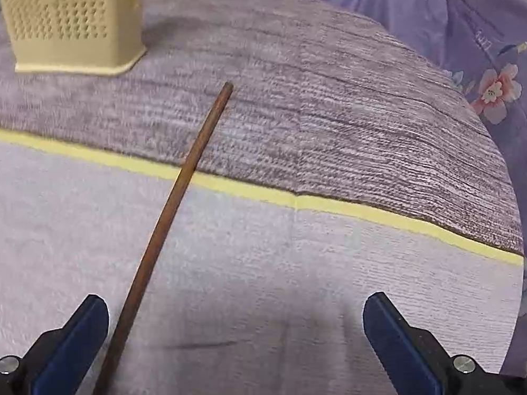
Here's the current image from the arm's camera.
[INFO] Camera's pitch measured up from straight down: 42°
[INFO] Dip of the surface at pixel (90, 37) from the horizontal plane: 89°
